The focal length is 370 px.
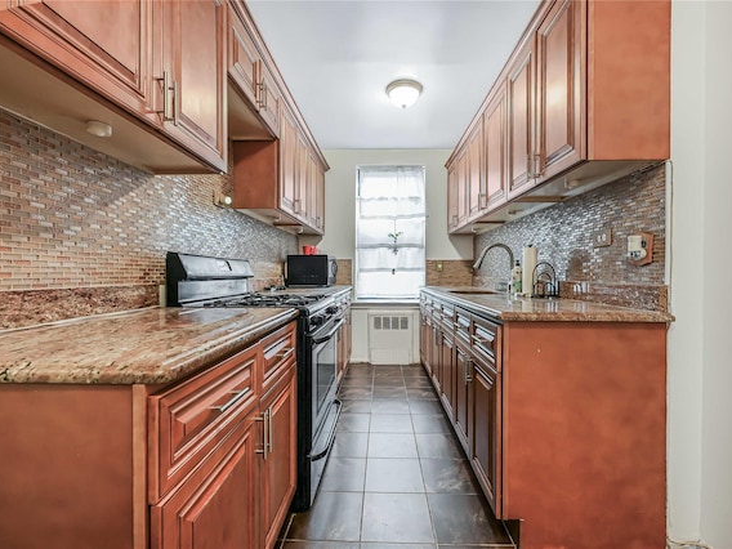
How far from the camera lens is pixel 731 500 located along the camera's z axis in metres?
1.35

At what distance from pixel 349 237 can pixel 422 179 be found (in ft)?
3.67

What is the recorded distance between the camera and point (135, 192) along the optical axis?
1.60 meters

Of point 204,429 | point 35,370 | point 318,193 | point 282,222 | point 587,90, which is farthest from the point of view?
point 318,193

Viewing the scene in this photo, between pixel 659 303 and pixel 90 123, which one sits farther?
pixel 659 303

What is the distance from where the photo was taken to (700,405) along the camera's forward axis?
144 cm

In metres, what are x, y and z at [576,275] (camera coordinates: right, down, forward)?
(1.22, 0.00, 2.13)

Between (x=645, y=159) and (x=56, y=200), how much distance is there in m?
2.12

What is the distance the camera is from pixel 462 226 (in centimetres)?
363

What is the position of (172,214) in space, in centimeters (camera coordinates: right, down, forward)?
(-98, -30, 186)

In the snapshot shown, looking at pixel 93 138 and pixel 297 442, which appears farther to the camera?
pixel 297 442

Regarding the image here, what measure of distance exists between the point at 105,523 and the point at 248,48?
6.57 feet

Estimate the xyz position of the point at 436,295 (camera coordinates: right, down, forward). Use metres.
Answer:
(0.57, 0.17, 3.01)

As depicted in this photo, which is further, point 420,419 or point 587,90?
point 420,419

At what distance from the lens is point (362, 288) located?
4.53 meters

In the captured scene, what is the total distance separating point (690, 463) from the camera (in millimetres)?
1442

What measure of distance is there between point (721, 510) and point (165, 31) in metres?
2.58

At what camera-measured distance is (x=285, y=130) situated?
104 inches

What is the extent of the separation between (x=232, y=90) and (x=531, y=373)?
1874 mm

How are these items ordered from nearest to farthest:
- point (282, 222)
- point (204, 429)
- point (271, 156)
point (204, 429) < point (271, 156) < point (282, 222)

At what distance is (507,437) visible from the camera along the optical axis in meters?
1.47

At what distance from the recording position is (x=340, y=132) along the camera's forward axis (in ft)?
12.9

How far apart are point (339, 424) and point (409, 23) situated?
266 centimetres
